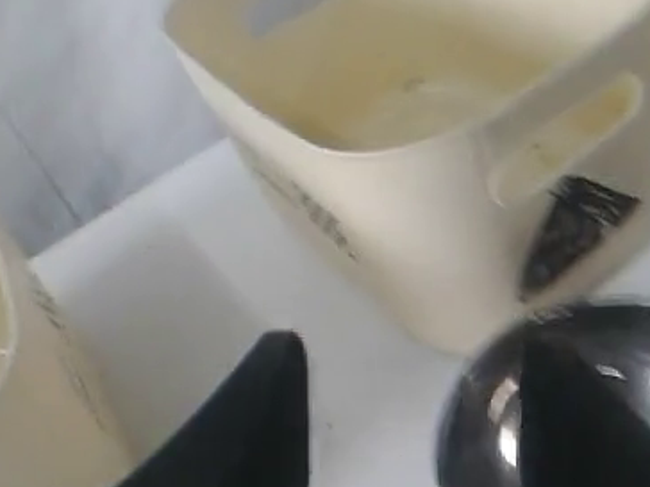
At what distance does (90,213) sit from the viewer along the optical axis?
668 mm

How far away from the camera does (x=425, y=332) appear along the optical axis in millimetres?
407

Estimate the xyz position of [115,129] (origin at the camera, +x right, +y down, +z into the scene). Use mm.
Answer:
(-150, -83, 645)

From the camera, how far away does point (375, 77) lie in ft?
1.86

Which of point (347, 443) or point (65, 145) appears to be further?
point (65, 145)

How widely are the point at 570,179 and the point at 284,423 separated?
10.26 inches

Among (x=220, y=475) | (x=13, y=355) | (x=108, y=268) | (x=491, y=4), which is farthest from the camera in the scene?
(x=108, y=268)

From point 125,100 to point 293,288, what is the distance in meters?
0.23

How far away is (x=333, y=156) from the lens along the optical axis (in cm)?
32.3

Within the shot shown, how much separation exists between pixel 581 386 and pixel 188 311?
16.68 inches

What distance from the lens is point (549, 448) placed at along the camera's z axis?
0.11 m

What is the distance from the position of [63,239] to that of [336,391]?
26.2cm

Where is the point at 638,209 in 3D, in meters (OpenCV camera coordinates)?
(0.145, -0.015, 0.397)

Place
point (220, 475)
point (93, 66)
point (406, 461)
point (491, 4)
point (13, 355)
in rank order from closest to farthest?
point (220, 475) → point (13, 355) → point (406, 461) → point (491, 4) → point (93, 66)

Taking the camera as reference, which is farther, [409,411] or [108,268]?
[108,268]

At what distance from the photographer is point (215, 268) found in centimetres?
52.8

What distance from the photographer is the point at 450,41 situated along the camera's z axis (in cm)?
54.4

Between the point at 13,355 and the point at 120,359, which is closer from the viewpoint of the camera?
the point at 13,355

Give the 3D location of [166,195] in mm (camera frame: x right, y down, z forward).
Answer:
(-105, -33, 600)

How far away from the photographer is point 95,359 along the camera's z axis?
505 millimetres

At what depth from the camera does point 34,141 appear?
62.2 cm

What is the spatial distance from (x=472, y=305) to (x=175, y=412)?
169 millimetres

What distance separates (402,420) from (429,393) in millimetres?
17
